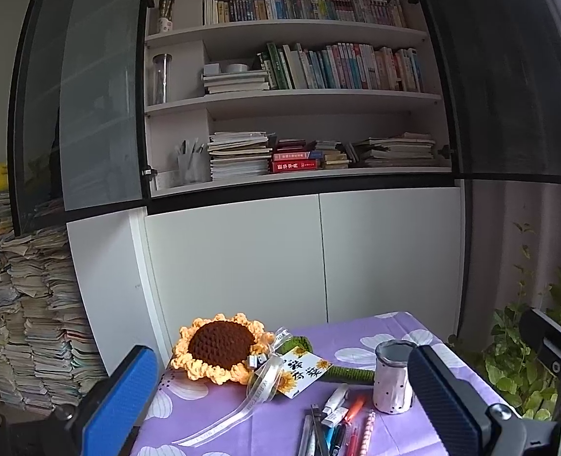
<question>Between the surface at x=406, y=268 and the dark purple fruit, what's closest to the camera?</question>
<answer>Dark purple fruit not found.</answer>
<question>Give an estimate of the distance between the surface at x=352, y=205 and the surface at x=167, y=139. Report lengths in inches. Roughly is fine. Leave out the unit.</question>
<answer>24</answer>
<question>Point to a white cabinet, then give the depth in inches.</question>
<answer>x=285, y=256, 34 inches</answer>
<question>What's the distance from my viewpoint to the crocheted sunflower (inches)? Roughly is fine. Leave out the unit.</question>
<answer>20</answer>
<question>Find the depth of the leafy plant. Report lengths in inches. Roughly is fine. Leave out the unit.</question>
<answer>20</answer>
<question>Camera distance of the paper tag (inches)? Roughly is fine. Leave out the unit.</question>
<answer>18</answer>
